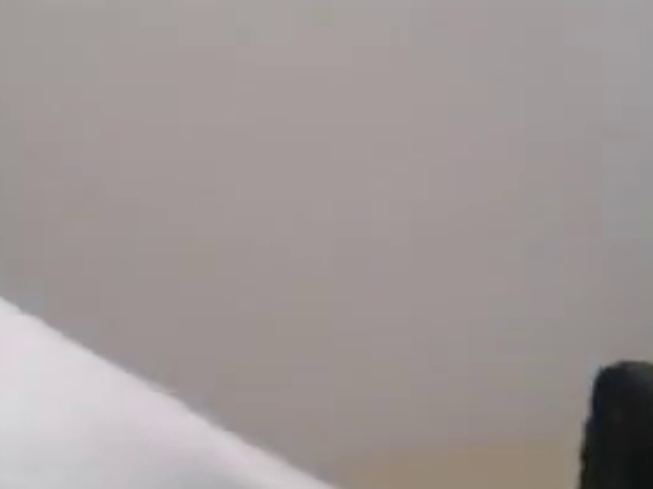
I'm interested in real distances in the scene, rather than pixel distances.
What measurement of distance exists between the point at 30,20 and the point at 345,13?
118 mm

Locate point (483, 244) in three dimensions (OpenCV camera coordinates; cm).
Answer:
(7.4, 0.0, 57.3)

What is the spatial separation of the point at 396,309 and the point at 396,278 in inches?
1.04

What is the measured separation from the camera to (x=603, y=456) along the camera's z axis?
118 millimetres

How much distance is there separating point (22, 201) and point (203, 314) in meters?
0.12

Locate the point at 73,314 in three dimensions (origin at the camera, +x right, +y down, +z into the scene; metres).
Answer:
(-0.115, 0.032, 0.539)

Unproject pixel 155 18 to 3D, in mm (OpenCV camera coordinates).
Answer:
(-62, -82, 424)

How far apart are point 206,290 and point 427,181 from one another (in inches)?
4.44

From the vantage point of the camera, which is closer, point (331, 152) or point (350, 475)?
point (331, 152)

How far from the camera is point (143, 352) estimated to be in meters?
0.57

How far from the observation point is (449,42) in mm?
470

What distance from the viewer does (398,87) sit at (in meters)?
0.48

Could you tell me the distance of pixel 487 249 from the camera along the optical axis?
0.58 m

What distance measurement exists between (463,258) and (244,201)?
4.92 inches

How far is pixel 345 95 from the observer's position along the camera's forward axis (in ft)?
1.56

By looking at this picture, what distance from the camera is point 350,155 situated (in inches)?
19.79

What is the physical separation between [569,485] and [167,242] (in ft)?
1.02

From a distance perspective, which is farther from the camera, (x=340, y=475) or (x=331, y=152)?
(x=340, y=475)

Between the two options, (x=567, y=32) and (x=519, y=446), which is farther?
(x=519, y=446)

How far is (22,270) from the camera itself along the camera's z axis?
0.51m

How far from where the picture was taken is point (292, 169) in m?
0.50
